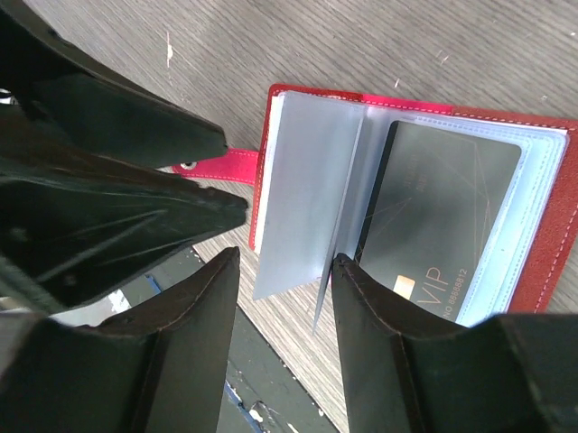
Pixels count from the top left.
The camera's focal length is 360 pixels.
> From the camera's view, to which side is the gripper displaced from the greyish credit card near (442, 182), right or left?
left
> If the image were rotated by two quarter turns, would the red cover near (553, 244) sit on the left or right?
left
